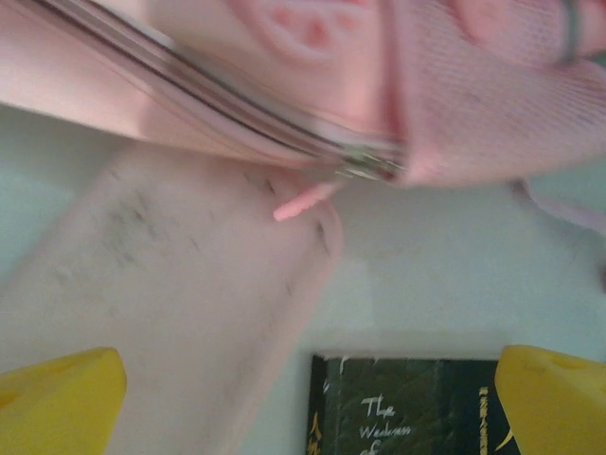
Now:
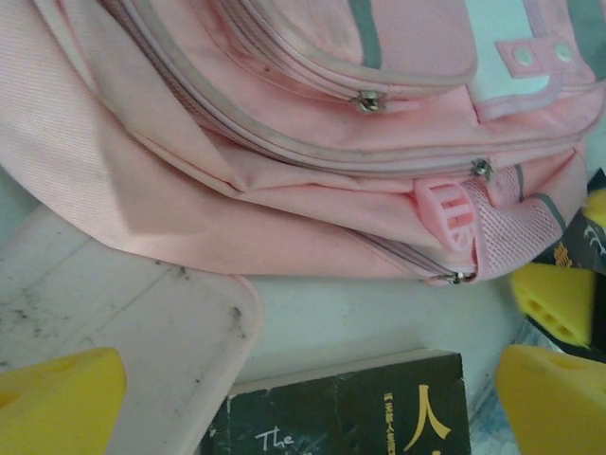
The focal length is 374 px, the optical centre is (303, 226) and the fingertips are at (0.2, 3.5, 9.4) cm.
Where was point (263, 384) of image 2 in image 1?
[372, 353]
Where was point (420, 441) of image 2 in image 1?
[512, 444]
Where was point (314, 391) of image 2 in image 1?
[416, 370]
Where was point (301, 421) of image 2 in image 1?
[403, 396]
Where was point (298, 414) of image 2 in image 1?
[400, 389]
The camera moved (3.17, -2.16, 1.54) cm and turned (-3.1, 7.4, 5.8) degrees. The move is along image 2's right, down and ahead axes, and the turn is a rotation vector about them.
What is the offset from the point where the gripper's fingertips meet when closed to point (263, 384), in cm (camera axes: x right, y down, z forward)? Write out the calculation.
In image 1: (372, 353)
Lens distortion: small
Corrected for the turn = (372, 353) rotated by (3.1, -7.4, -5.8) degrees = (333, 324)
Parallax in x = 333 − 263 = 70 px
Pixels from centre = 333 − 303 = 30 px
Depth = (focal length × move right − pixels from centre × move ahead) ÷ parallax = (374 × 3.17 − 30 × 1.54) ÷ 70 = (1185.58 − 46.2) ÷ 70 = 1139.38 ÷ 70 = 16.3 cm
Right of the camera = (x − centre x) × depth ÷ focal length = (263 − 303) × 16.3 ÷ 374 = -1.7 cm
Down from the camera = (y − centre y) × depth ÷ focal length = (384 − 226) × 16.3 ÷ 374 = 6.9 cm
Offset = (right, down, depth) − fingertips = (-1.7, 6.9, 16.3) − (0.2, 3.5, 9.4) = (-1.9, 3.4, 6.9) cm
Is that point where the fingertips would close? no
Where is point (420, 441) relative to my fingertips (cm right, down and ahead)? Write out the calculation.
In image 1: (512, 444)
Lens distortion: small
Corrected for the turn = (512, 444) rotated by (3.1, -7.4, -5.8) degrees = (466, 388)
Parallax in y = 388 − 441 = -53 px
Pixels from centre = 388 − 226 = 162 px
Depth = (focal length × move down − pixels from centre × move ahead) ÷ parallax = (374 × (-2.16) − 162 × 1.54) ÷ (-53) = (-807.84 − 249.48) ÷ (-53) = -1057.32 ÷ (-53) = 19.9 cm
Right of the camera ≈ 6.4 cm
Down from the camera ≈ 11.5 cm
Offset = (right, down, depth) − fingertips = (6.4, 11.5, 19.9) − (0.2, 3.5, 9.4) = (6.2, 8.0, 10.5) cm
Is that point where the fingertips would close? no
